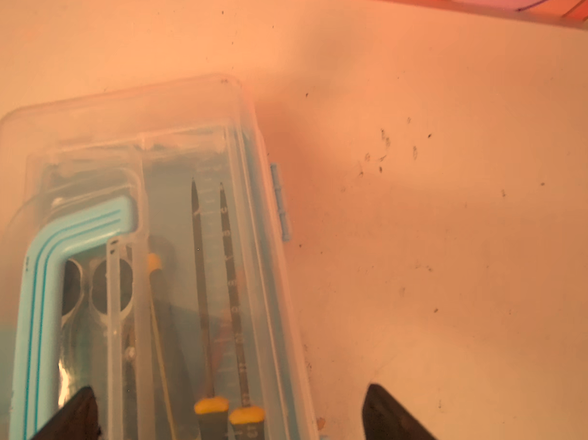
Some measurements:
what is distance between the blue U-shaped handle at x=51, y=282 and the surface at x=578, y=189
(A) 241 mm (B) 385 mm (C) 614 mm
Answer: B
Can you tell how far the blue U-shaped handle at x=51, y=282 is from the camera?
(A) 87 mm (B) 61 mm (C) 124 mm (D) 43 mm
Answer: C
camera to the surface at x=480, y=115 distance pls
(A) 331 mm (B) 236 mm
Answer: A
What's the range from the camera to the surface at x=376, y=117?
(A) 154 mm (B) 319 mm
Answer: B
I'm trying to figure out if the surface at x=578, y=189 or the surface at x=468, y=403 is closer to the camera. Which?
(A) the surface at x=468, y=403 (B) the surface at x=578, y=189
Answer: A
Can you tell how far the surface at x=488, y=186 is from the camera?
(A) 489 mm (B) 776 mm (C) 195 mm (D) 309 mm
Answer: D
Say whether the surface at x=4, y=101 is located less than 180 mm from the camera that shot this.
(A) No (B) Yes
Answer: A
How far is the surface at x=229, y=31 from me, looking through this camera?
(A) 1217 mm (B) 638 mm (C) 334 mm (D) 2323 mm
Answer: C
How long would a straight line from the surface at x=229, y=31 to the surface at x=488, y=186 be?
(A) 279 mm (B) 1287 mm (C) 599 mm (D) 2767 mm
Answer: A
